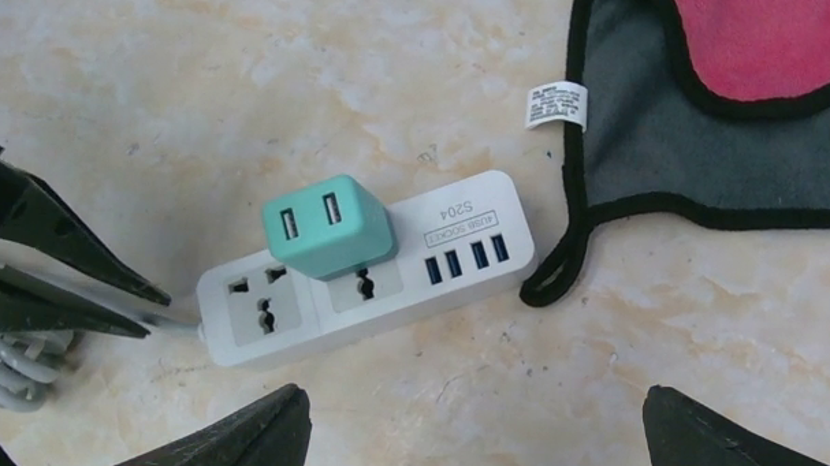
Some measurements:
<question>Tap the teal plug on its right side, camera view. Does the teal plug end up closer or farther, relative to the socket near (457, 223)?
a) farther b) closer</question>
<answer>a</answer>
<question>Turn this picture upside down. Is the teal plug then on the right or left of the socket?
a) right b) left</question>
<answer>a</answer>
